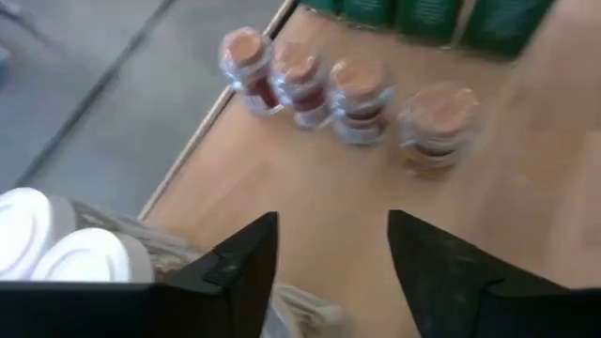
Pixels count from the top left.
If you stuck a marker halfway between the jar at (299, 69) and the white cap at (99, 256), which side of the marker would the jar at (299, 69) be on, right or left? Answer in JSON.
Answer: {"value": "right"}
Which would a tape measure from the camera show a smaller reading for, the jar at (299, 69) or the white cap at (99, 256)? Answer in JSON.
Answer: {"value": "the white cap"}
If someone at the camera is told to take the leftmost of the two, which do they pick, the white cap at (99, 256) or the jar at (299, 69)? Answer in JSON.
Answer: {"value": "the white cap"}
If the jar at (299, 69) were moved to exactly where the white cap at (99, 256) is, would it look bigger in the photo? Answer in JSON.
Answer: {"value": "yes"}
